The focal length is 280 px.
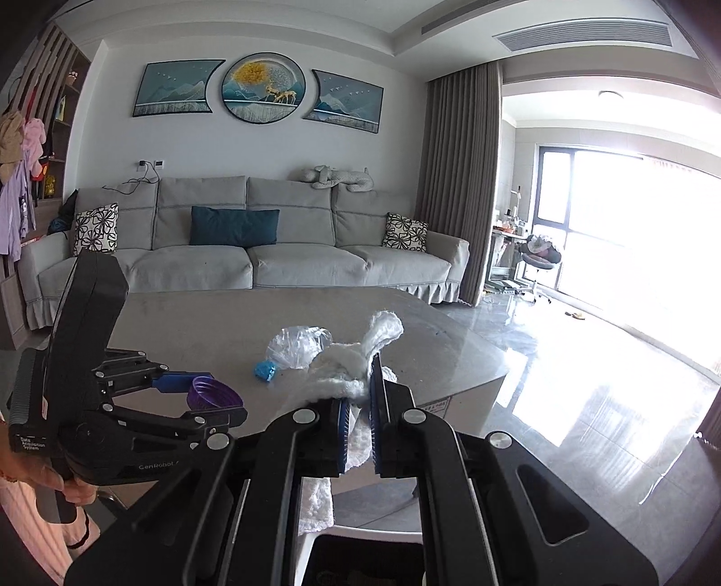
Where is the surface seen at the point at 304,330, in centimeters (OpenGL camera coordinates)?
(-10.4, -6.4, -50.7)

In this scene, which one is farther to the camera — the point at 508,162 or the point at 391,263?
the point at 508,162

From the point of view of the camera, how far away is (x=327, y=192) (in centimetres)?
219.6

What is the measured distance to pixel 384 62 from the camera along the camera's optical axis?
2096 millimetres

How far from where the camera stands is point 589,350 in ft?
5.46

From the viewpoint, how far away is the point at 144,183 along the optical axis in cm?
145.8

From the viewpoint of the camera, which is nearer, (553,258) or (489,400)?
(489,400)

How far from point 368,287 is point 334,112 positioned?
1995mm

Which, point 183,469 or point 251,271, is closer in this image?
point 183,469

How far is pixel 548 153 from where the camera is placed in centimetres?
300.3

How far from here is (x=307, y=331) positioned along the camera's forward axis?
19.50 inches

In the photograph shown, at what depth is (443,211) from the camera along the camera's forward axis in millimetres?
2528

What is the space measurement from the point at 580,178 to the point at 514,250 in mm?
1518

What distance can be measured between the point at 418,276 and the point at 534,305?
67.59 inches

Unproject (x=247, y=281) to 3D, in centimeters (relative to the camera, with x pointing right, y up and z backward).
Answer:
(-61.8, 8.0, -142.4)

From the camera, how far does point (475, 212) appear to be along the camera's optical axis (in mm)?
2205

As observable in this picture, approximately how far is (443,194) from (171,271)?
2.40m
